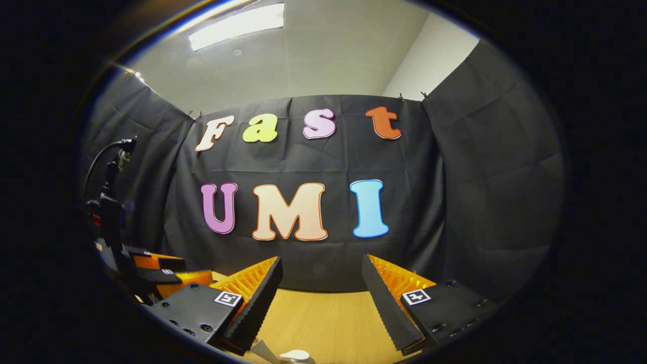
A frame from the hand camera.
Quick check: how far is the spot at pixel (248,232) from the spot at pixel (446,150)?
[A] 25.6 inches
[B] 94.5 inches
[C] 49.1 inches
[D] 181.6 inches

C

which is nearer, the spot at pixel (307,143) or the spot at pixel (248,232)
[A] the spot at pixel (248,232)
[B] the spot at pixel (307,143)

A

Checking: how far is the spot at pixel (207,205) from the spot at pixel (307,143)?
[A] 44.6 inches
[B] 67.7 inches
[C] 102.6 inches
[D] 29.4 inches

D

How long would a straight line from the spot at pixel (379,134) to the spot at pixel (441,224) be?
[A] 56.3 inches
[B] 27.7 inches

B

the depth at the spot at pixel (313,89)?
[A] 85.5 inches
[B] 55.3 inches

A

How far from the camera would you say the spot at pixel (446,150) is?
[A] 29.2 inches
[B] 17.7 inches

A

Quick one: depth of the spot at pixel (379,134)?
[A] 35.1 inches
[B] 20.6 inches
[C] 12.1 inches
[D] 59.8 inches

A

